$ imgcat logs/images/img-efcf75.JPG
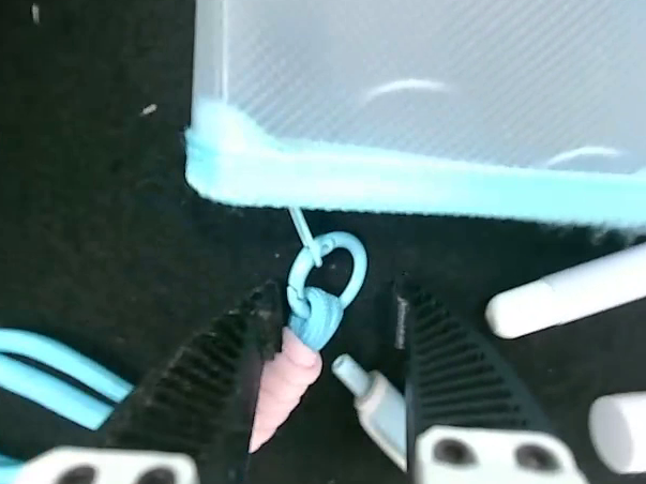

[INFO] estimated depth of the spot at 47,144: 11 cm.
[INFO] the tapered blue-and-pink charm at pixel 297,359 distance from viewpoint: 12 cm.
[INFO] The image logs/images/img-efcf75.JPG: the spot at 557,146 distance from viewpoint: 12 cm.
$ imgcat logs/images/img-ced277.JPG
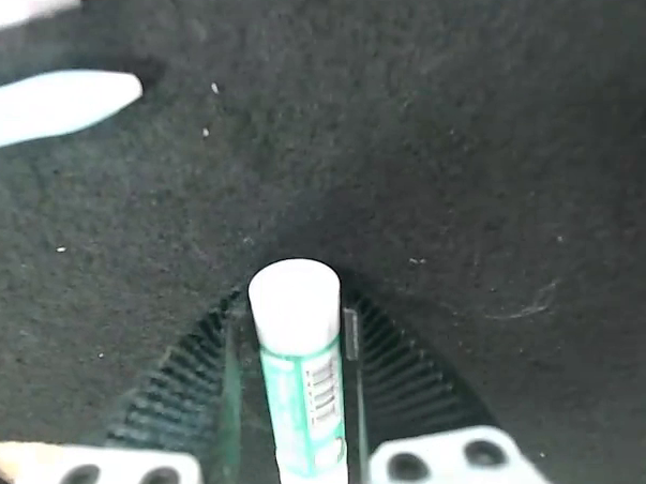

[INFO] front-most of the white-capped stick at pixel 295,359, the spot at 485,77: The spot at 485,77.
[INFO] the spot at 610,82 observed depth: 9 cm.
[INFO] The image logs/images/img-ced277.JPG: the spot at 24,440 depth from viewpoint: 19 cm.
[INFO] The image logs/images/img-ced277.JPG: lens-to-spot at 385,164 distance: 11 cm.
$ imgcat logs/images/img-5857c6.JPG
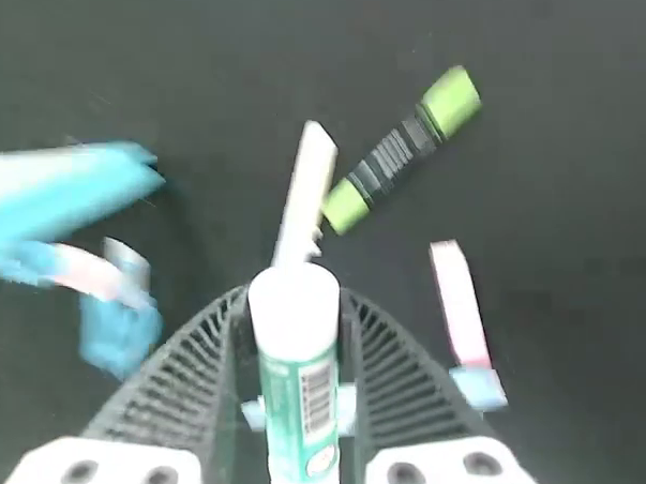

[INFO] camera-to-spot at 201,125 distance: 33 cm.
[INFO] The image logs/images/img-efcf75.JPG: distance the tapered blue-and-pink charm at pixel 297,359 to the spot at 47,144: 8 cm.
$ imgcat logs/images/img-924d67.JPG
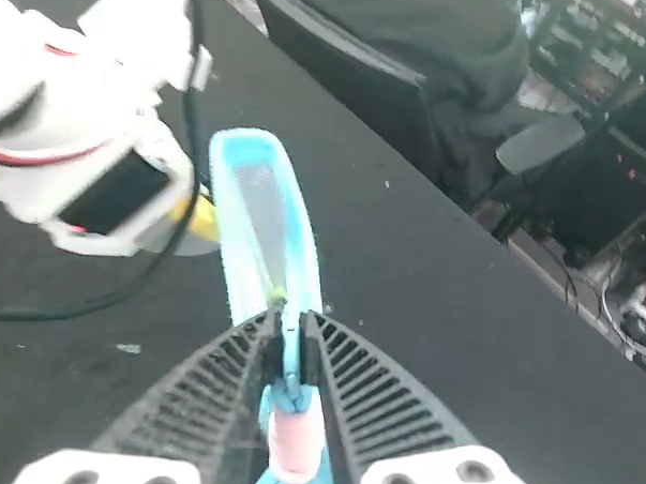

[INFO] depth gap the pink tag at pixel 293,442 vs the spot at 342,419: 5 cm.
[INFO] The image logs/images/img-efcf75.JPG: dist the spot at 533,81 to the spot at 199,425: 10 cm.
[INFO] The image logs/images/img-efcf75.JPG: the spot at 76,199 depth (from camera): 11 cm.
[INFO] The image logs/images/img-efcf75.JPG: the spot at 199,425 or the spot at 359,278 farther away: The spot at 359,278.
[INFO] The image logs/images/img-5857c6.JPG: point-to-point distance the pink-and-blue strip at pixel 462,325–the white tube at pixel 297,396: 18 cm.
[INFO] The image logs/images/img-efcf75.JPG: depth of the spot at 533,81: 11 cm.
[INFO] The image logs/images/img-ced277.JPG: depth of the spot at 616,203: 11 cm.
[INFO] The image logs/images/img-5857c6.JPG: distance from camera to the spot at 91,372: 29 cm.
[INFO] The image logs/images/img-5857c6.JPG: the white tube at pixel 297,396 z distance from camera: 13 cm.
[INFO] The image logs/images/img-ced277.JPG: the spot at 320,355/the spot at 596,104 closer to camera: The spot at 596,104.
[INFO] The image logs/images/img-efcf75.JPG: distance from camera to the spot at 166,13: 10 cm.
